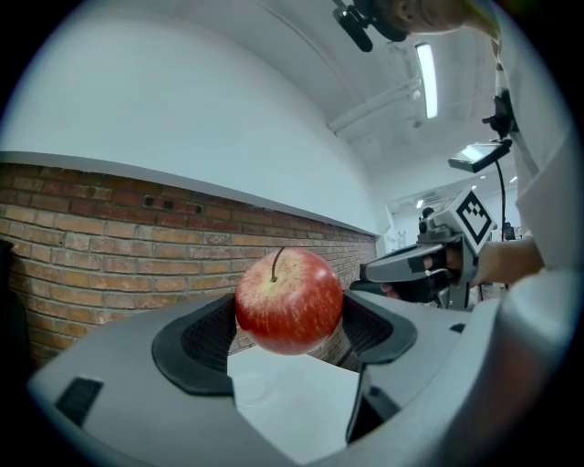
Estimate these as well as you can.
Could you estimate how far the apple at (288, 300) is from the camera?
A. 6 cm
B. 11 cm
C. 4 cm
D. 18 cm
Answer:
A
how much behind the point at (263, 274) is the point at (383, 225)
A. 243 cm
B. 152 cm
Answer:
A
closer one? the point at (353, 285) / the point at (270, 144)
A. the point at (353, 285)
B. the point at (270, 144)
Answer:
B
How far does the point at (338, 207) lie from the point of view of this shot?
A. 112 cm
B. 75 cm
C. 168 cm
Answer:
A
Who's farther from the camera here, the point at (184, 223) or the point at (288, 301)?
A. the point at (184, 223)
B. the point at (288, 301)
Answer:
A
